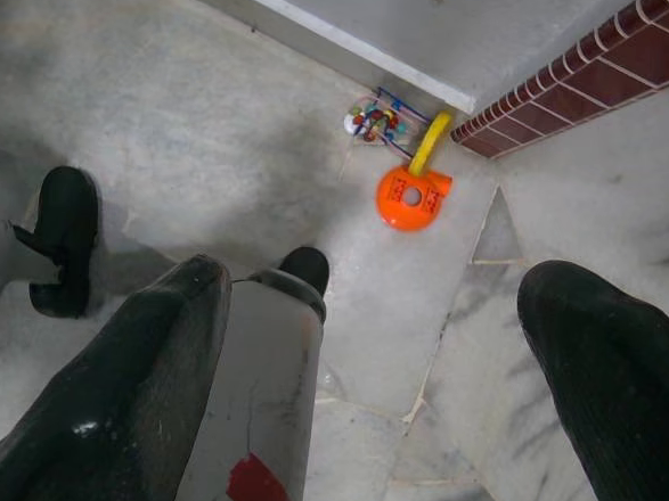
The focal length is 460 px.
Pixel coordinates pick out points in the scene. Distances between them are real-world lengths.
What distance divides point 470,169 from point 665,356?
0.59 meters

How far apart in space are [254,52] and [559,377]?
0.61 meters

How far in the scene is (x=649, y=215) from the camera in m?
0.64

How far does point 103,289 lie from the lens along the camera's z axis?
618 mm

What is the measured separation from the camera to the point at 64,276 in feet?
1.90

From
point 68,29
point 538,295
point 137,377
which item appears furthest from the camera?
point 68,29

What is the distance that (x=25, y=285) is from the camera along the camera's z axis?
0.61m

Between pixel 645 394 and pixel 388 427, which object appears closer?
pixel 645 394

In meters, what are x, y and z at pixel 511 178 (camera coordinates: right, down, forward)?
(0.241, -0.099, 0.630)

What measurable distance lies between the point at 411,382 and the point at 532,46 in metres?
0.45

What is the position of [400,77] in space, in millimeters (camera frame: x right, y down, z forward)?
(76, -200, 532)

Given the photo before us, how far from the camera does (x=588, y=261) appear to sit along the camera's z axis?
64.5cm

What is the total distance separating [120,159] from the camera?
61.1 centimetres

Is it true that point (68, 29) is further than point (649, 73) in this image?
Yes

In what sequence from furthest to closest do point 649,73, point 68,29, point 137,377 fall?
point 68,29, point 649,73, point 137,377

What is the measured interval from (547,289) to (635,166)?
2.215 ft

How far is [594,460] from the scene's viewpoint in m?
0.07

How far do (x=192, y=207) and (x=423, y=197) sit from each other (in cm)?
30.8

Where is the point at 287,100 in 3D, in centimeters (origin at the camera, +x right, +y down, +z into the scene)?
(-6.3, -20.0, 61.3)

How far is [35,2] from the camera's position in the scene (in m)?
0.59

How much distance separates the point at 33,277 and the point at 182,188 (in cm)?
20.4

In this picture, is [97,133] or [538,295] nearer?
[538,295]

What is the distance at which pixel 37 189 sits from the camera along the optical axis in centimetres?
60.8
